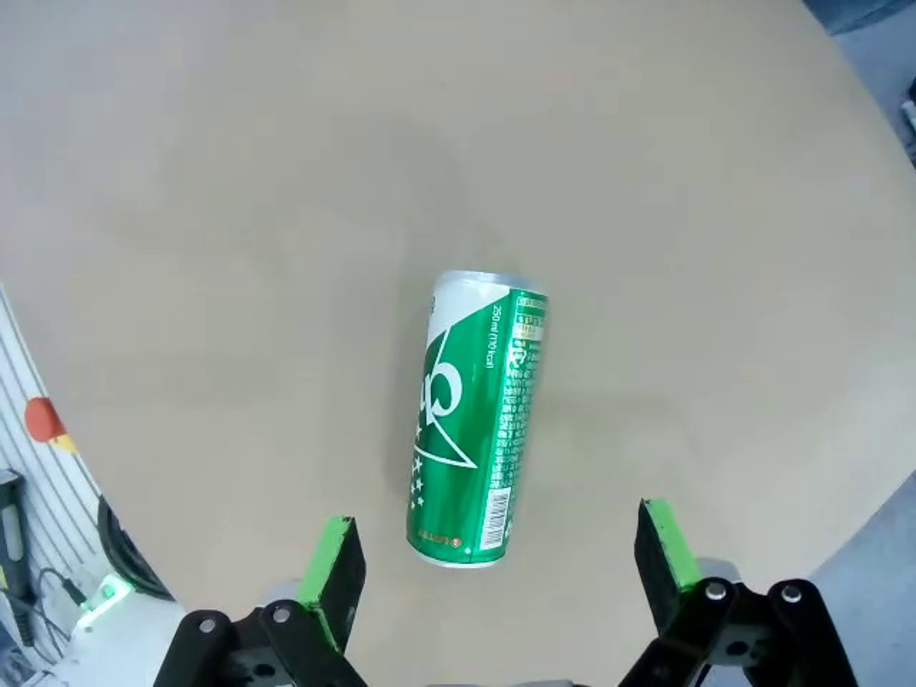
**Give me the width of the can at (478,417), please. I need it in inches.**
Roughly 1.9 in

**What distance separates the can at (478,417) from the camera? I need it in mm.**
Roughly 222 mm

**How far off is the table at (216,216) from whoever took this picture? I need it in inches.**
Roughly 10.8 in

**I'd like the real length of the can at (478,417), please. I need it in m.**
Roughly 0.137 m

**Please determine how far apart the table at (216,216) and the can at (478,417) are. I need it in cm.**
Roughly 19.4 cm

